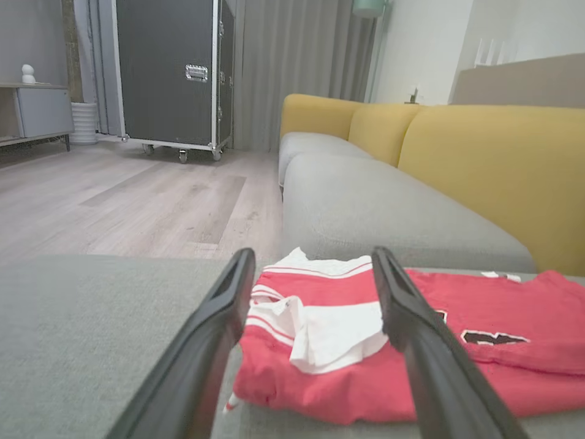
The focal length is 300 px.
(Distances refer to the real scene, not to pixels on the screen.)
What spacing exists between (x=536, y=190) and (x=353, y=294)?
696 millimetres

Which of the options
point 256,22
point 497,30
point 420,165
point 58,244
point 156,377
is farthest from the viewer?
point 256,22

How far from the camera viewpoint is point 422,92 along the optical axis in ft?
6.748

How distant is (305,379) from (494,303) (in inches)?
11.01

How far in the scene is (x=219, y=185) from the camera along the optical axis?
2.062 m

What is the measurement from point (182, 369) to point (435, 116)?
4.989ft

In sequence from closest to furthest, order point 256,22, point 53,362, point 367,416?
point 367,416
point 53,362
point 256,22

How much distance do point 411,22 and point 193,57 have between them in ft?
5.605

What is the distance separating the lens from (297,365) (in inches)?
7.69

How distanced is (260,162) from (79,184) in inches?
59.98

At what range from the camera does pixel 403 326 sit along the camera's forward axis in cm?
7.7

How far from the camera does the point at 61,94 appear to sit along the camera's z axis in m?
2.310

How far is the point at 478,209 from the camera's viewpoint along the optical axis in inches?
36.39

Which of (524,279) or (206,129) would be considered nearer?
(524,279)

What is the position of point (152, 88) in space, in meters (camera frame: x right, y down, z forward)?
(-1.043, -0.979, 2.319)

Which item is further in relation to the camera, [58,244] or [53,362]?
[58,244]

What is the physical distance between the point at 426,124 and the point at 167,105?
191.1cm

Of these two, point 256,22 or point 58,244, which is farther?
point 256,22

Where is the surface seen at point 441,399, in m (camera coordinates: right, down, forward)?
(0.029, 0.035, 0.055)

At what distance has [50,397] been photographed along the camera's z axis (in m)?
0.196

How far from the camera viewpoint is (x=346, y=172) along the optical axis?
1.095m

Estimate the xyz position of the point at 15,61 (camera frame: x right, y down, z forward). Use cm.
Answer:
(-207.8, -118.8, 228.8)

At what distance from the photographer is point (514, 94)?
1.226 metres
